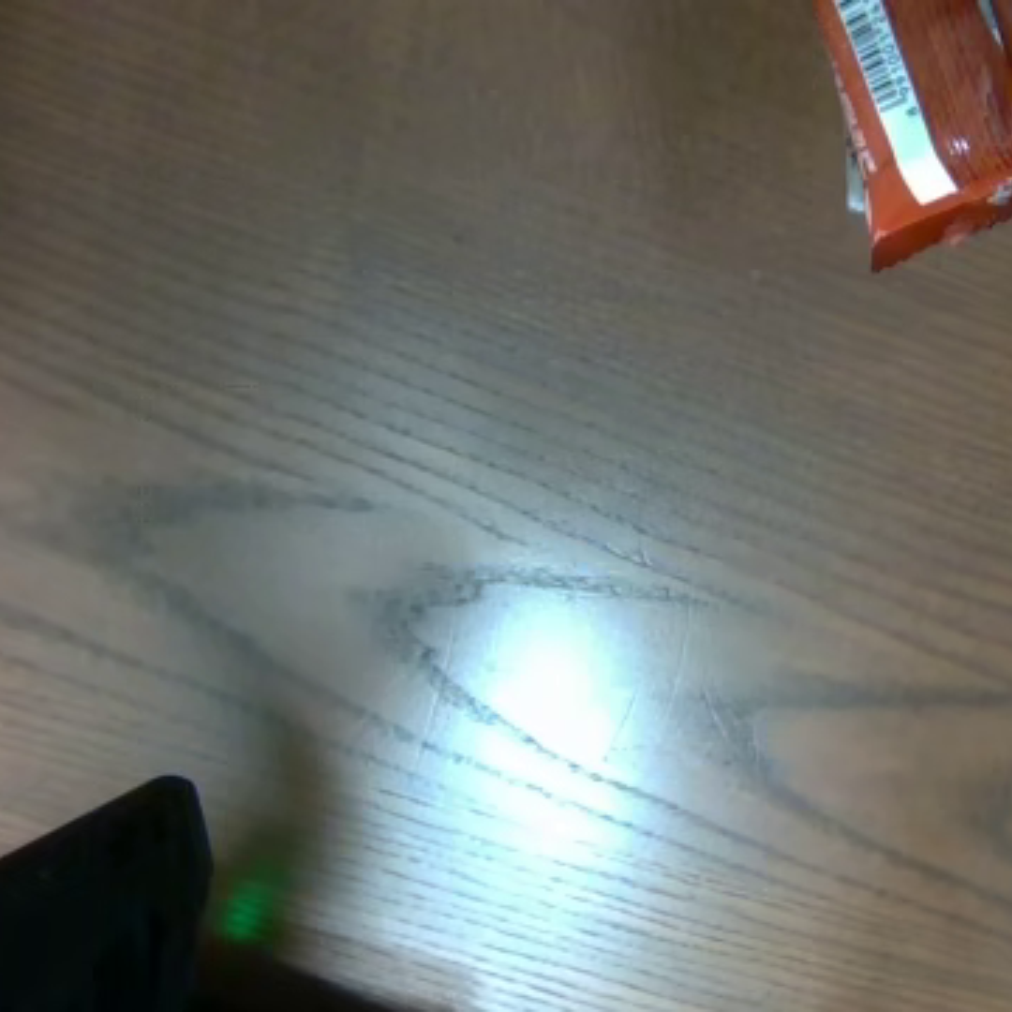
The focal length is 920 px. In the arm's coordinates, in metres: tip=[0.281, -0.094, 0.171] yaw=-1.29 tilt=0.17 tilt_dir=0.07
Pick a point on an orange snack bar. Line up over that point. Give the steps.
Orange snack bar: pixel (954, 113)
Going straight down, the gripper lands at: (614, 446)
Error right in the picture ~ 0.072 m
Error up in the picture ~ 0.086 m
Picture right, in the arm's axes = (cos(yaw), sin(yaw)) = (cos(-1.29), sin(-1.29)) = (0.277, -0.961)
Picture up, in the arm's axes = (-sin(yaw), cos(yaw)) = (0.961, 0.277)
Move = error right * picture right + error up * picture up = 0.072 * (0.277, -0.961) + 0.086 * (0.961, 0.277) = (0.103, -0.045) m
New position = tip + move = (0.281, -0.094) + (0.103, -0.045) = (0.384, -0.139) m
Distance to move = sqrt(0.103**2 + (-0.045)**2) = 0.112 m
Already lined up (within 0.02 m)? 0.112 >= 0.02, so no
